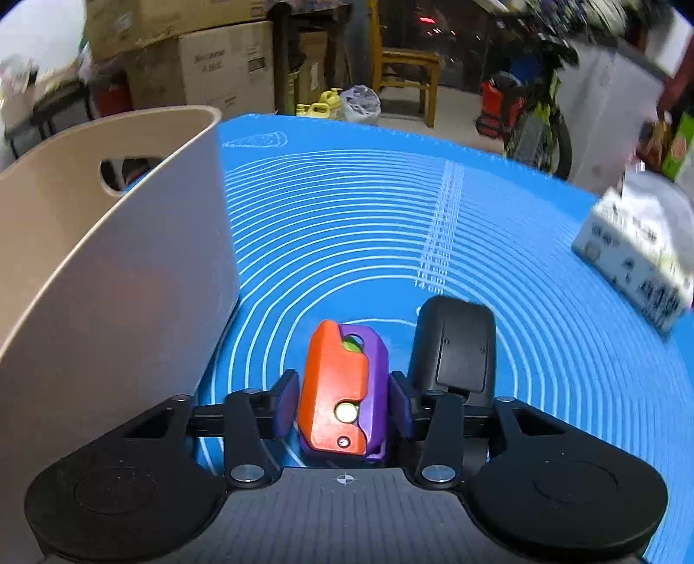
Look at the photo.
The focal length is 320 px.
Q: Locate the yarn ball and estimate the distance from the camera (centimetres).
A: I can't see the yarn ball here.
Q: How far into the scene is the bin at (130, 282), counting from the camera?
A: Its depth is about 8.8 centimetres.
